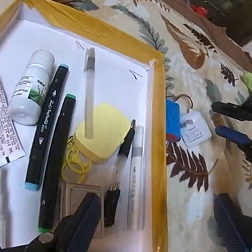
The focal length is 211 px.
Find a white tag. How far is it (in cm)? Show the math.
Location: (195, 131)
Opposite edges: (185, 114), (200, 143)
Size in pixels = √((200 - 185)² + (143 - 114)²) = 33 px
Real size ≈ 4.9 cm
Depth = focal length · real size / size in pixels = 211 · 4.9 / 33 = 31.3 cm
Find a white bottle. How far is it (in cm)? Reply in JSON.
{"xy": [32, 88], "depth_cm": 16.4}
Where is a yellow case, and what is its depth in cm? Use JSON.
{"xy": [98, 135], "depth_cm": 20.7}
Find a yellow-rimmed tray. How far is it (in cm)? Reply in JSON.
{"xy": [157, 121], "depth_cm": 25.8}
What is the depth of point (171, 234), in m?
0.246
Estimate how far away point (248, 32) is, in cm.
107.5
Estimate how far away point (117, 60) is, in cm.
28.8
